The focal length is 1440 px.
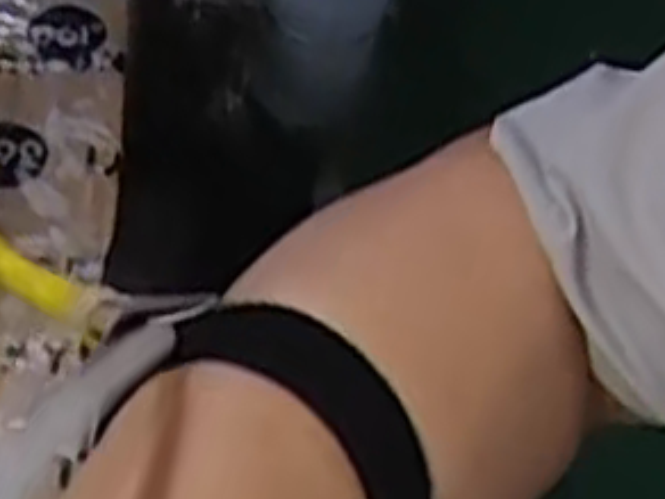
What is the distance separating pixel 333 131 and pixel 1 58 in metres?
0.33

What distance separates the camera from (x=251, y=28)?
85.2 cm

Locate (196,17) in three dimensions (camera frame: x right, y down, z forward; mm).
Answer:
(-76, -129, 798)

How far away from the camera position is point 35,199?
602 mm

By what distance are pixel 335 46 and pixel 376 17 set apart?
1.21 inches

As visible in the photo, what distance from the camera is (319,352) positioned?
0.30m

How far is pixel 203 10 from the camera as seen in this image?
2.590ft

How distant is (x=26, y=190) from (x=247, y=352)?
0.32m

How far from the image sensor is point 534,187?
0.33 meters

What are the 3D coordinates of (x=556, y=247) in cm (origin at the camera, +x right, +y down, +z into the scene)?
(5.1, -0.1, 32.9)

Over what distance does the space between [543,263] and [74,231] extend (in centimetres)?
30.5

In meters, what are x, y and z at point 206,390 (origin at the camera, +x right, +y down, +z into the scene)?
(-0.025, 0.027, 0.281)

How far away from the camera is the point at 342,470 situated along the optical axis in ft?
0.92

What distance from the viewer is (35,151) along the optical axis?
613 millimetres

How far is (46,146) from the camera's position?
61.7cm

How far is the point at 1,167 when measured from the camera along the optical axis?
605 mm
